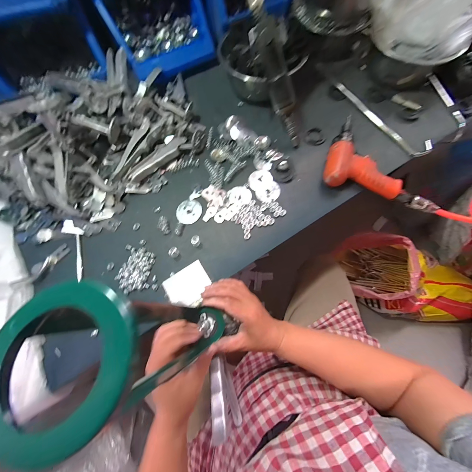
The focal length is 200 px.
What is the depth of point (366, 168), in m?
0.372
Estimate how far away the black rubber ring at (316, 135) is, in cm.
43.1
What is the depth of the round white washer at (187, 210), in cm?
38.4
